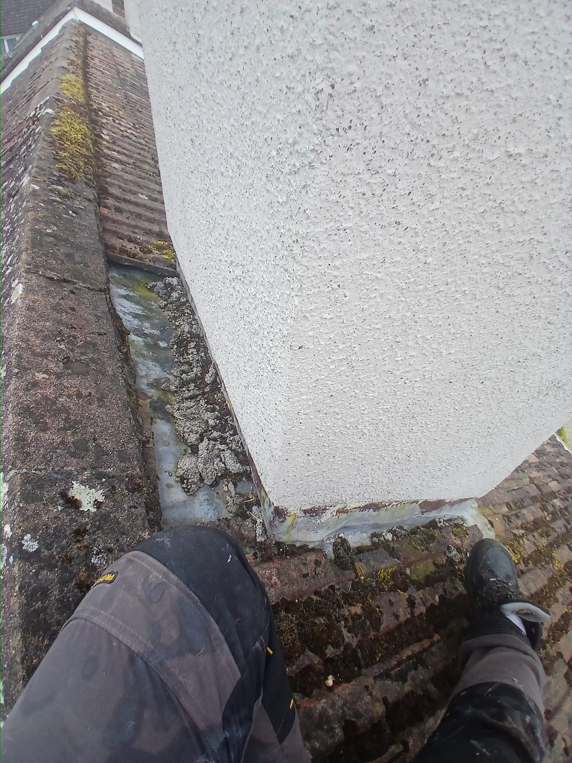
the mortar debris at x=202, y=408 depth estimate (cm):
96
the work boot at x=500, y=587 depth estimate (cm):
100
the point at x=384, y=152 depth estimate (cm):
43
the point at x=512, y=126 depth estimate (cm):
44
the point at x=345, y=655 depth estimate (cm):
78
the point at x=341, y=169 depth estimate (cm):
44
